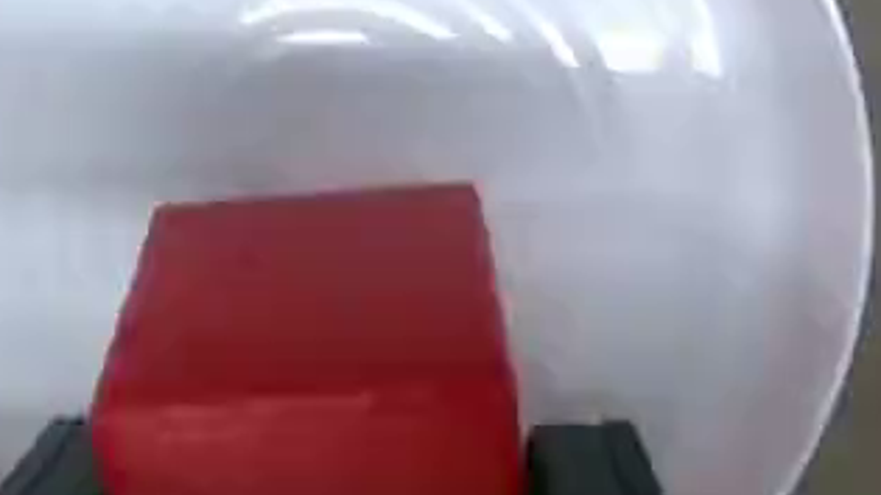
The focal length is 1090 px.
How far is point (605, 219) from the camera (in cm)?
19.4
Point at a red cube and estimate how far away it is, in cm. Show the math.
Location: (303, 420)
Edge pixels: (97, 456), (515, 418)
Span in pixels = sqrt((515 - 97)^2 + (456 - 418)^2) = 420 px
Actual span: about 4.5 cm
Depth = focal length * actual span / span in pixels = 1090 * 4.5 / 420 = 11.7 cm
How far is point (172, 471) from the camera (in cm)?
11.7
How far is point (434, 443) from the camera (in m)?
0.117
